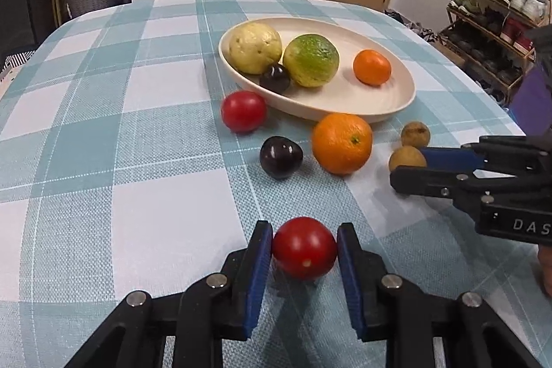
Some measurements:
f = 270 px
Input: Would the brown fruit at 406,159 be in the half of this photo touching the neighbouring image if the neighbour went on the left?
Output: no
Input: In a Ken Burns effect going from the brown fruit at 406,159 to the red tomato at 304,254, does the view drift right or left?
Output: left
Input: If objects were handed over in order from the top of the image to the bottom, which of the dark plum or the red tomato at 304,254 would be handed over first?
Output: the dark plum
